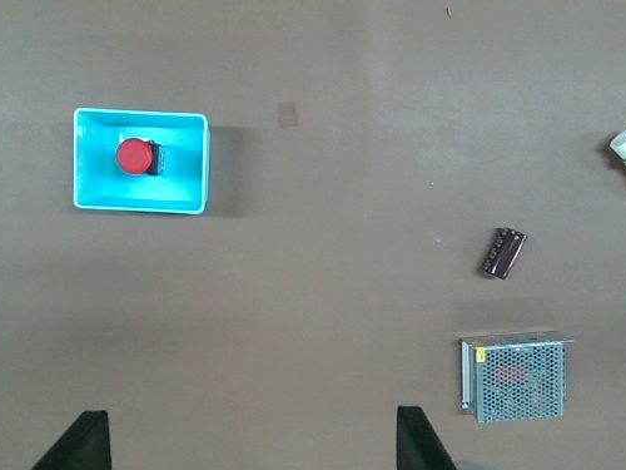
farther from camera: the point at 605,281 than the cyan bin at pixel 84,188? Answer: yes
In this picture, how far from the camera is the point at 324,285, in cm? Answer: 61.7 centimetres
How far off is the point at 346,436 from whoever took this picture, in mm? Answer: 643 millimetres
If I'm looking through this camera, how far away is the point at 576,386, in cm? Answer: 65.8 centimetres
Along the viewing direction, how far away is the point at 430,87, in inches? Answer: 23.6 inches
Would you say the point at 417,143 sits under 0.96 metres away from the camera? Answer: yes
